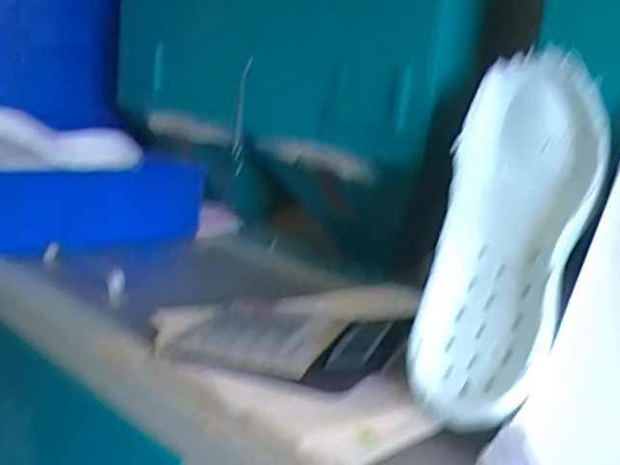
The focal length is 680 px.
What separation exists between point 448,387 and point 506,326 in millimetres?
65

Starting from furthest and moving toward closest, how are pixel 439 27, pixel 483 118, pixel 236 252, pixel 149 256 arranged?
pixel 236 252
pixel 149 256
pixel 439 27
pixel 483 118

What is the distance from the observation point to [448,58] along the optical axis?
751mm

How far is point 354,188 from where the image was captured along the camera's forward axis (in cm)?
86.6

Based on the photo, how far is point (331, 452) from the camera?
444 millimetres

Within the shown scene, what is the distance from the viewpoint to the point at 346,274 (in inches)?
36.45

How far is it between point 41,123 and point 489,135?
76.3 cm

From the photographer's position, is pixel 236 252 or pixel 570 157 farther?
pixel 236 252

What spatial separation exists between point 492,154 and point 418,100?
168 mm

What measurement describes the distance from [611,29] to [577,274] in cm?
23.4

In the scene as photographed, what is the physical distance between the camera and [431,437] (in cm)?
48.5

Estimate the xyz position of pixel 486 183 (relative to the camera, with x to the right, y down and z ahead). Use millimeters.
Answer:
(157, -43, 593)

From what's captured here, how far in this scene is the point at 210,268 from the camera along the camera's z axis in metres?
1.050

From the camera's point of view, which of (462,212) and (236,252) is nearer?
(462,212)

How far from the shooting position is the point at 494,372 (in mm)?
502

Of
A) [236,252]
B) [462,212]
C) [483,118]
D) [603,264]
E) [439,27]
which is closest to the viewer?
[603,264]

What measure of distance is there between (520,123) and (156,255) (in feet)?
1.840

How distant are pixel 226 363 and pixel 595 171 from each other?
1.105 ft

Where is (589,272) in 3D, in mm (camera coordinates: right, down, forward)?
(215, 31, 509)

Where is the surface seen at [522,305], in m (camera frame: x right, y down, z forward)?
(0.164, 0.056, 0.514)

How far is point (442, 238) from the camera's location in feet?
1.819

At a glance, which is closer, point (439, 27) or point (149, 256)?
point (439, 27)

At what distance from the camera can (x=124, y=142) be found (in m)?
1.207
